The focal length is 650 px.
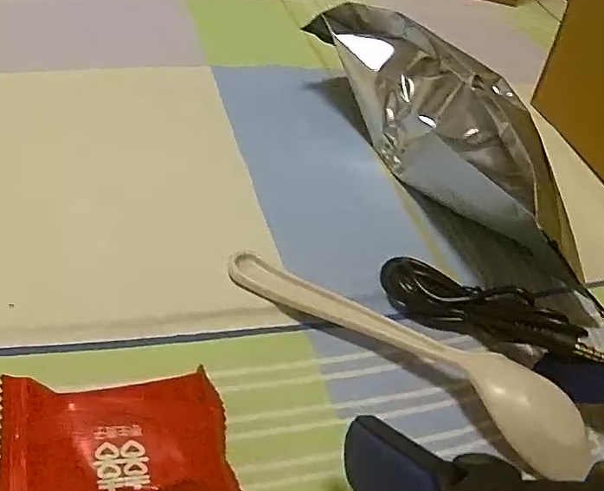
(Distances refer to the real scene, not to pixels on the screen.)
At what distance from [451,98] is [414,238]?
2.42 inches

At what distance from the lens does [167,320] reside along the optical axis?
0.701ft

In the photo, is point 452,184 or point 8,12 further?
point 8,12

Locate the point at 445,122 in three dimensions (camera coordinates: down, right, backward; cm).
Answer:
(-5.1, 6.2, -26.6)

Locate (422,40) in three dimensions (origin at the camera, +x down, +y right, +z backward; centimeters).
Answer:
(-9.1, 5.8, -28.0)

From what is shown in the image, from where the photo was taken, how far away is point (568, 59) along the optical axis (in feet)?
1.204

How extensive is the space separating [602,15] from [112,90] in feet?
0.921

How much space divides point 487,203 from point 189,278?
0.118 m

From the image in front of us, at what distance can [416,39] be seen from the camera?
28.1 cm

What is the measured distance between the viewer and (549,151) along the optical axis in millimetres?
368

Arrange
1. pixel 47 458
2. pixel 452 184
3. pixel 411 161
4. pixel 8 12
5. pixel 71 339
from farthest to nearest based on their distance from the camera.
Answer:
pixel 8 12
pixel 411 161
pixel 452 184
pixel 71 339
pixel 47 458

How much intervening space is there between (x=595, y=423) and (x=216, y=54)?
269 mm

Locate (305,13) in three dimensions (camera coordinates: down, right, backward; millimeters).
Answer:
(-157, 7, -421)

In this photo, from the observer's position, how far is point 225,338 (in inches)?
8.45

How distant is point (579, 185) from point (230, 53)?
21.4cm

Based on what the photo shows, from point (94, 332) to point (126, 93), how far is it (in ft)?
0.483

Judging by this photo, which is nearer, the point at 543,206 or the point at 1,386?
the point at 1,386

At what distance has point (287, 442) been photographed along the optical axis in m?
0.192

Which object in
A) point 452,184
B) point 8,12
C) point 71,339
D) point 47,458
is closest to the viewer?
point 47,458

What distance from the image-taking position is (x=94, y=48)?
1.082 ft

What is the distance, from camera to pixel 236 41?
1.206 ft

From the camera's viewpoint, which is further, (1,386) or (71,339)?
(71,339)

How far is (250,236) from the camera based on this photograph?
25.2cm
